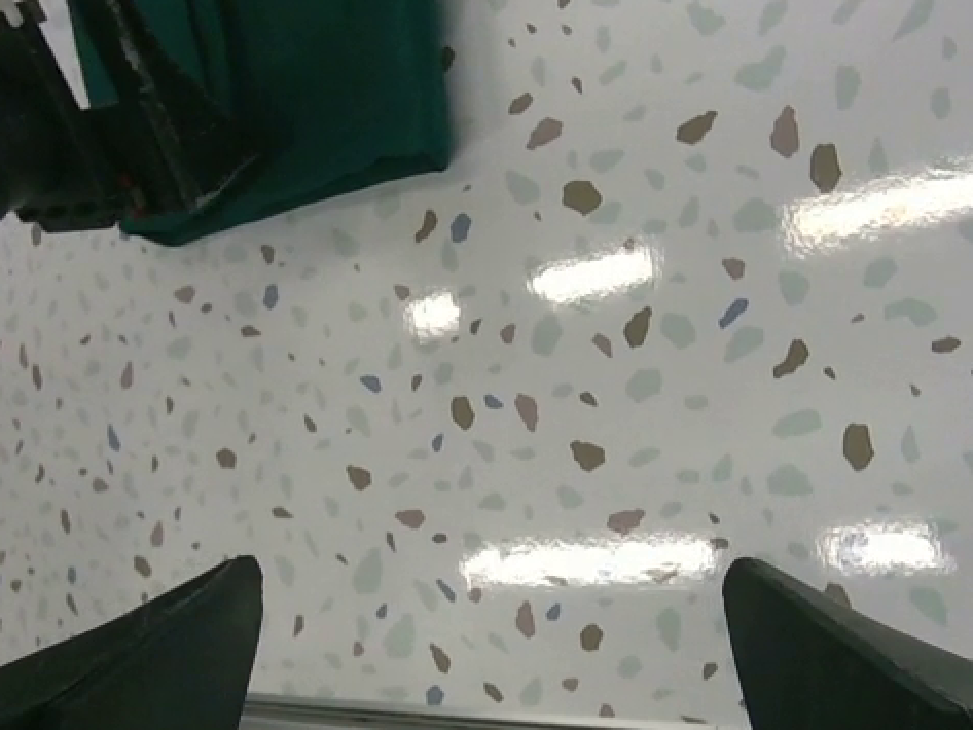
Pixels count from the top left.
Sideways adjustment for the green cloth at pixel <321, 58>? -> Left 9.2 centimetres
Does the TCP fall short of the green cloth at pixel <321, 58> after 20 centimetres along its heading? -> Yes
